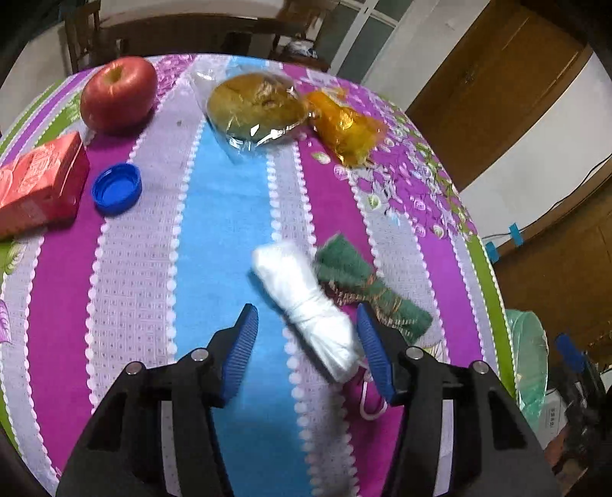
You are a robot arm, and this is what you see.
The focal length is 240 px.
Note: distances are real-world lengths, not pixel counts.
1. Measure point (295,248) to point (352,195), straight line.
Close to 9.2 cm.
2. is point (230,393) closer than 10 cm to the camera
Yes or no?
yes
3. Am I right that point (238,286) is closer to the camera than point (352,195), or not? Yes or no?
yes
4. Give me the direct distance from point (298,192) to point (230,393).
Roughly 14.8 cm in a straight line.
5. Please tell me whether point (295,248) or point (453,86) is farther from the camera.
Point (453,86) is more distant.
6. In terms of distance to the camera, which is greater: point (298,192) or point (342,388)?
point (298,192)
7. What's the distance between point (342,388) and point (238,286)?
About 8.7 cm, straight-line.
